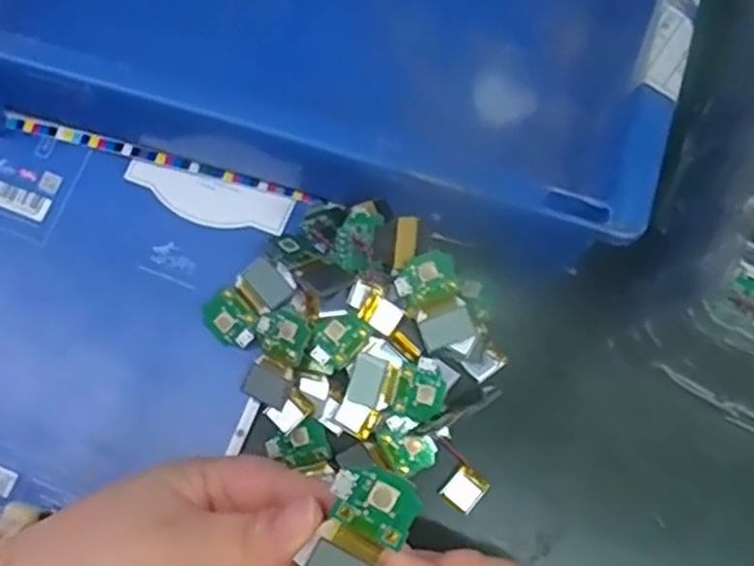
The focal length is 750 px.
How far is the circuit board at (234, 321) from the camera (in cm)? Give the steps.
Opposite edges: (212, 297), (252, 343)
True size ≈ 2.6 cm
Size in the image = sqrt((252 - 212)^2 + (343 - 297)^2) = 61 px
Depth = focal length * true size / size in the image = 750 * 2.6 / 61 = 32.0 cm
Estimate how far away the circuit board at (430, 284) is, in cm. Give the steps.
Opposite edges: (394, 281), (458, 281)
True size ≈ 2.7 cm
Size in the image = 458 - 394 = 64 px
Depth = focal length * true size / size in the image = 750 * 2.7 / 64 = 31.6 cm
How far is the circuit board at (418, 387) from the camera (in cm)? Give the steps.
Opposite edges: (423, 357), (422, 424)
True size ≈ 2.7 cm
Size in the image = sqrt((423 - 422)^2 + (424 - 357)^2) = 67 px
Depth = focal length * true size / size in the image = 750 * 2.7 / 67 = 30.2 cm
